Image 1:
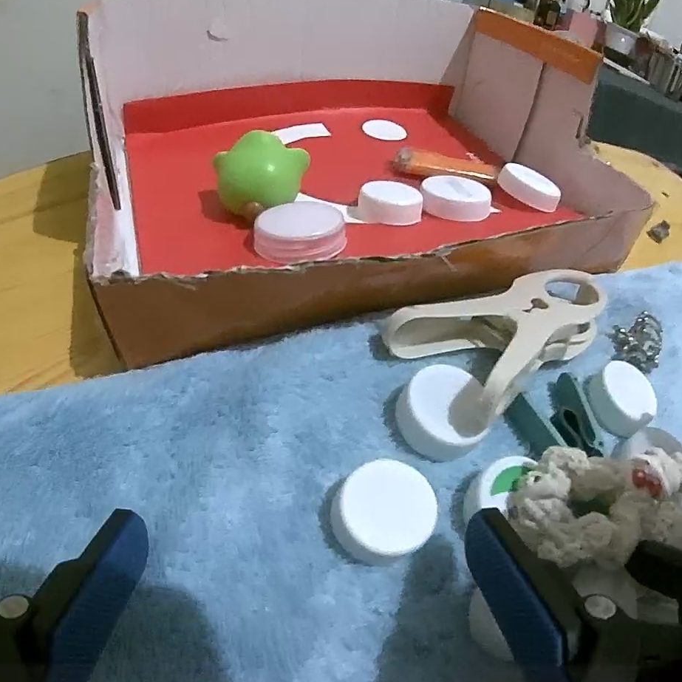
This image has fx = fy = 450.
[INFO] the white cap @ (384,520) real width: 3.1 cm
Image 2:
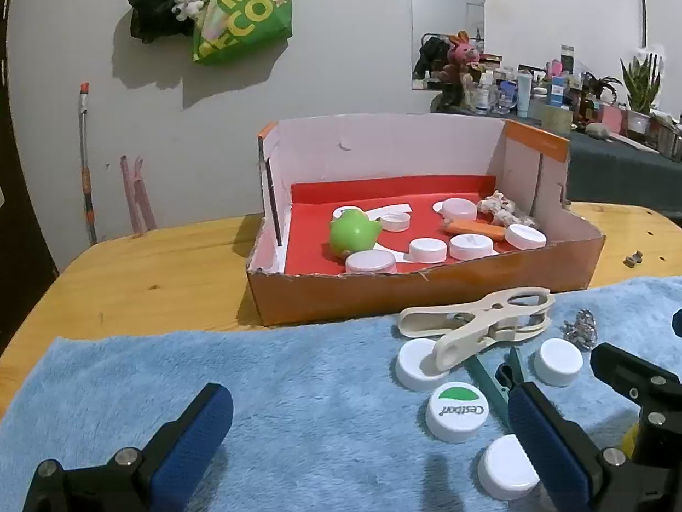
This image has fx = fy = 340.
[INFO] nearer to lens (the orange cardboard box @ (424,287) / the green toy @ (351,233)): the orange cardboard box
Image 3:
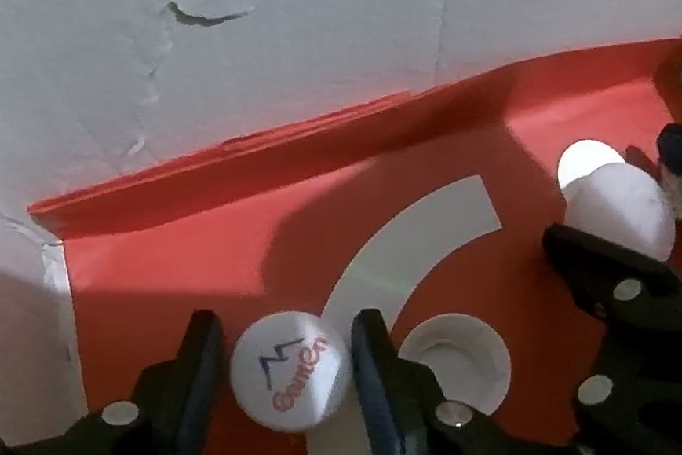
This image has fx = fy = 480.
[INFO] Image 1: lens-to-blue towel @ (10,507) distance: 11.9 cm
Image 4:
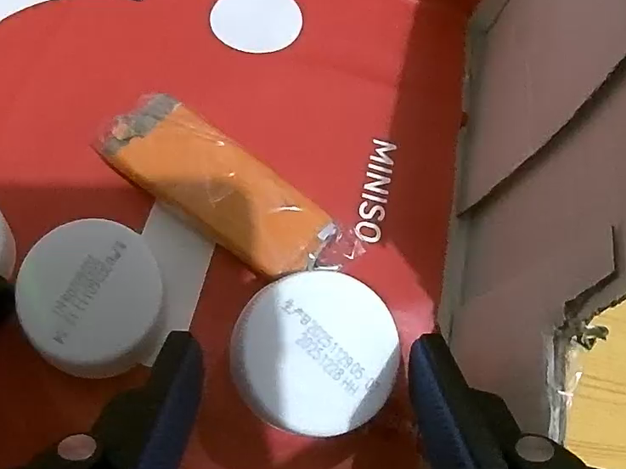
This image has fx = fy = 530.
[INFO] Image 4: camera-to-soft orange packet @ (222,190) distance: 13.5 cm
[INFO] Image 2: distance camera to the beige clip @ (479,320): 18.9 cm
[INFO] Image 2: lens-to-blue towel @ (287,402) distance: 17.3 cm
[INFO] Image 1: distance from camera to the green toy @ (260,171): 18.4 cm
